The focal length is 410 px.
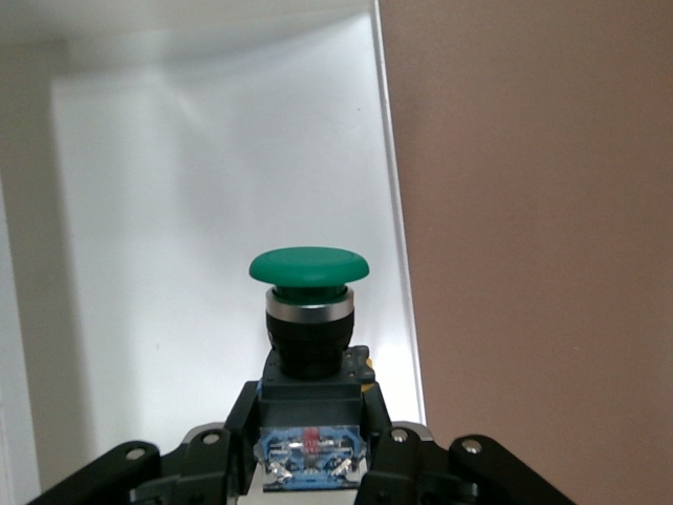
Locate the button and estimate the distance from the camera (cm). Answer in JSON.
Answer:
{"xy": [307, 305], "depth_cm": 12.5}

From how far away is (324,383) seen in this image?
13.1 cm

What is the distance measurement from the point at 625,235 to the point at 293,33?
0.887 feet

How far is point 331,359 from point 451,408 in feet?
0.659

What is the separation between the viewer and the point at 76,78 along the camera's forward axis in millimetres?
215

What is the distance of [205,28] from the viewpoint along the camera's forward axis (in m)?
0.215

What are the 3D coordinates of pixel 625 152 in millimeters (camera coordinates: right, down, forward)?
(212, -76, 298)

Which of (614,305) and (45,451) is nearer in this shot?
(45,451)

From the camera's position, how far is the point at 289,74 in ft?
0.706

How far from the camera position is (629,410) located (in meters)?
0.297

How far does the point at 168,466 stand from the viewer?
110 millimetres

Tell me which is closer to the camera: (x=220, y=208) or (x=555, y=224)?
(x=220, y=208)

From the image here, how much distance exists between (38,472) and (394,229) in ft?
0.736

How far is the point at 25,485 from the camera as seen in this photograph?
0.687ft

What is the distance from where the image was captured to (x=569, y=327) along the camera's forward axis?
298mm

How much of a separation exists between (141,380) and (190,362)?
0.091ft

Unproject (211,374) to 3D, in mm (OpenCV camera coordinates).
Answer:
(-67, 63, 214)

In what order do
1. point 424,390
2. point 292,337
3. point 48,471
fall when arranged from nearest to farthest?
1. point 292,337
2. point 48,471
3. point 424,390
